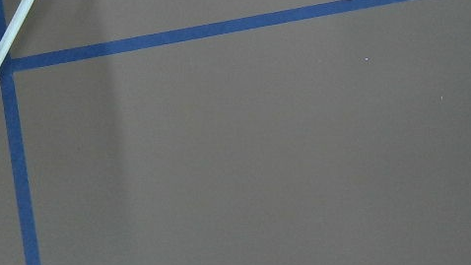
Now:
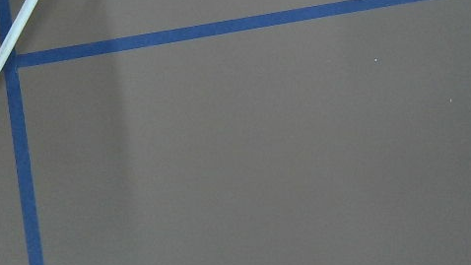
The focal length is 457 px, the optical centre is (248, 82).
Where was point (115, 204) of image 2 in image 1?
[111, 205]
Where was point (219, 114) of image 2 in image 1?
[212, 115]
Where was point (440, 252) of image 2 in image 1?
[434, 248]
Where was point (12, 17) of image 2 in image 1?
[6, 21]
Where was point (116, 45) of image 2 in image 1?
[110, 48]
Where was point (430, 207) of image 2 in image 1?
[422, 204]
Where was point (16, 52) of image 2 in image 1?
[10, 56]
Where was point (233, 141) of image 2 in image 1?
[226, 141]
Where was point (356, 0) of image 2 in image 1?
[346, 0]
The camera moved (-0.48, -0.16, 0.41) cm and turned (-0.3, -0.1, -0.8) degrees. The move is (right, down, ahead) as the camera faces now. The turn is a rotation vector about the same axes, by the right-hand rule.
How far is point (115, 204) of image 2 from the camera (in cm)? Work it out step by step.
In image 1: (111, 205)
Lens distortion: small
Corrected for the turn = (111, 205) rotated by (0.3, 0.1, 0.8) degrees = (110, 200)
Shift in x = 110 - 115 = -5 px, too small to triangulate
Depth by eye ≈ 33.0 cm
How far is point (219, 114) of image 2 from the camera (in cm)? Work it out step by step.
In image 1: (212, 115)
Lens distortion: small
Corrected for the turn = (212, 115) rotated by (0.3, 0.1, 0.8) degrees = (212, 112)
Shift in x = 212 - 219 = -7 px, too small to triangulate
Depth by eye ≈ 34.3 cm
